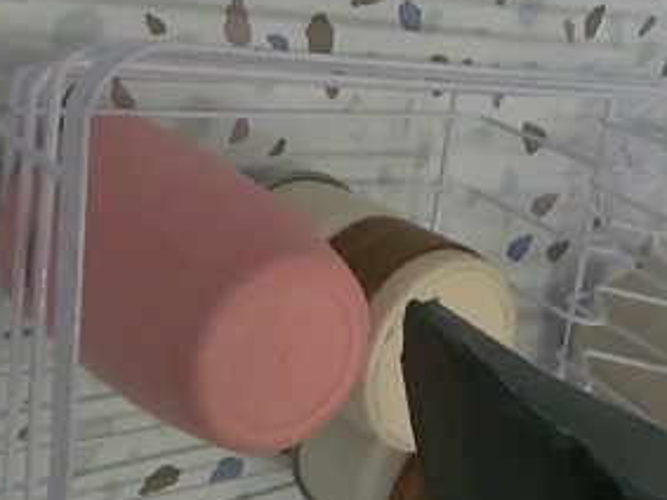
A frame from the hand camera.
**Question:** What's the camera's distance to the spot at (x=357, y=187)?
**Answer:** 40.3 cm

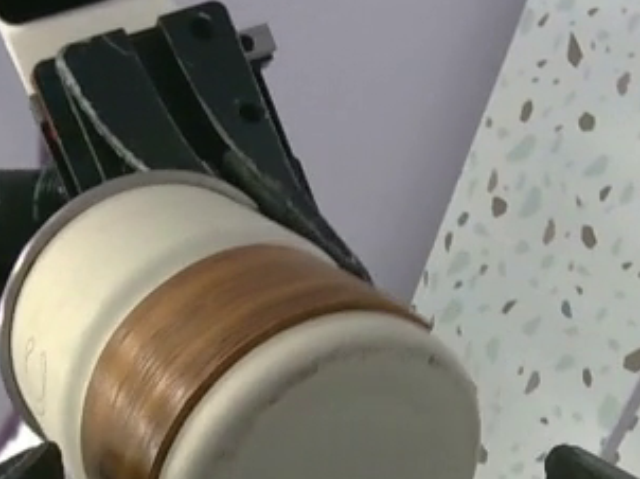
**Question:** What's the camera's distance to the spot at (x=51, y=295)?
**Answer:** 15.7 cm

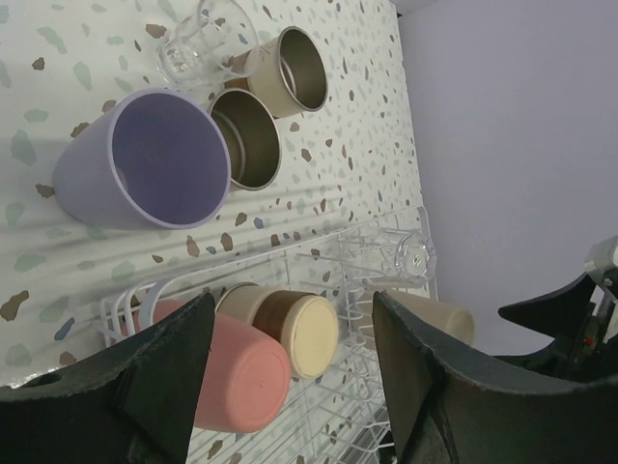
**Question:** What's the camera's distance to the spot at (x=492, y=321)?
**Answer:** 82.7 cm

